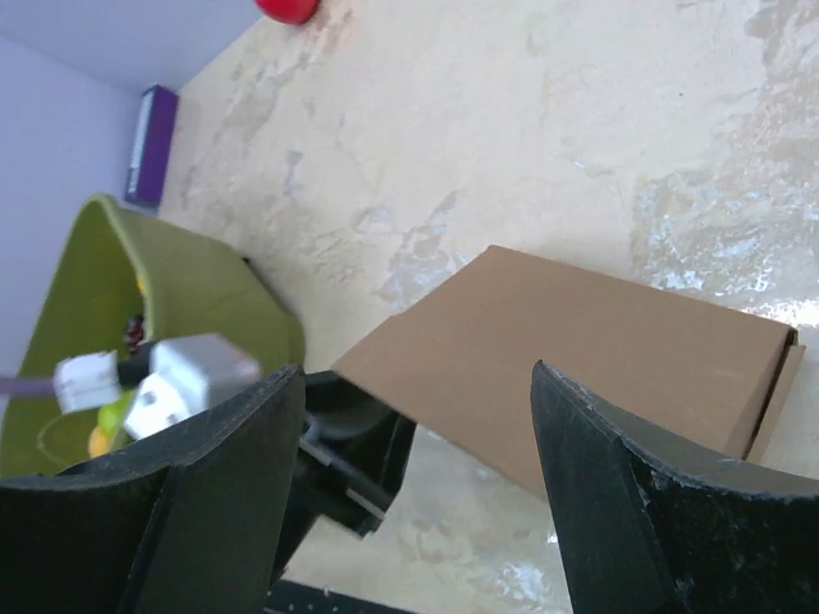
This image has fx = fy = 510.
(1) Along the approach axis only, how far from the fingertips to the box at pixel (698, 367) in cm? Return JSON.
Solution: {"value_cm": 4.3}
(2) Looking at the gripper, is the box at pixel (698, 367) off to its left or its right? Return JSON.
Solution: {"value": "right"}
